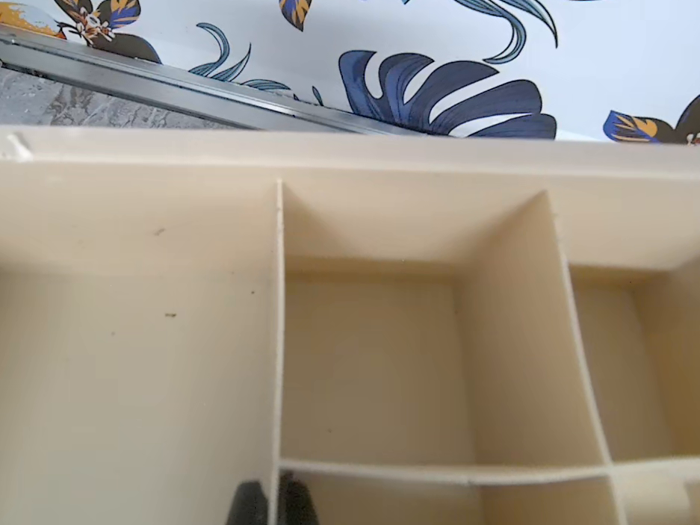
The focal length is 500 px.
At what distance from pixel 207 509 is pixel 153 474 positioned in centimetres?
1.6

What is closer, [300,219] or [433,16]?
[300,219]

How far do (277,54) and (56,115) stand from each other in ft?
0.662

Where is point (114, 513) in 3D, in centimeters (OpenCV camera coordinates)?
(-5.7, 5.7, 11.8)

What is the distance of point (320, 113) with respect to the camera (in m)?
0.472

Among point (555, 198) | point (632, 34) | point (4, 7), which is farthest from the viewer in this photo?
point (4, 7)

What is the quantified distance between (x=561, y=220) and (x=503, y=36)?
0.309 meters

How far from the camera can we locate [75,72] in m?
0.426

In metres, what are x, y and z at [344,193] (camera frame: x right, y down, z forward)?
(-0.002, -0.014, 0.105)

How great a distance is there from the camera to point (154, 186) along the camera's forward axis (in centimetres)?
9.9

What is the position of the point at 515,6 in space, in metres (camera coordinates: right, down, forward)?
(0.113, -0.168, 0.360)

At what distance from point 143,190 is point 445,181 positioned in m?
0.062

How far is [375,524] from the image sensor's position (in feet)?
0.403

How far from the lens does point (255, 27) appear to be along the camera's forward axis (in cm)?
41.0

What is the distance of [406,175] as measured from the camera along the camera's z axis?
10.0 centimetres

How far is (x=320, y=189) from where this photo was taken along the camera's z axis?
10.3cm

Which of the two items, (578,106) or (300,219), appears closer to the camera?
(300,219)

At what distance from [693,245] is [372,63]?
13.30 inches

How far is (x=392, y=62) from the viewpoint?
0.421 m

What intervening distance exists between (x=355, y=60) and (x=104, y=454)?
0.376 metres

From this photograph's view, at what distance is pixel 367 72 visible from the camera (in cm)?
43.6

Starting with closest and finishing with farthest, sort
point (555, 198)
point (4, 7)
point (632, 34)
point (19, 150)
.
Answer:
point (19, 150)
point (555, 198)
point (632, 34)
point (4, 7)

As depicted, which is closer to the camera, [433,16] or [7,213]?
[7,213]
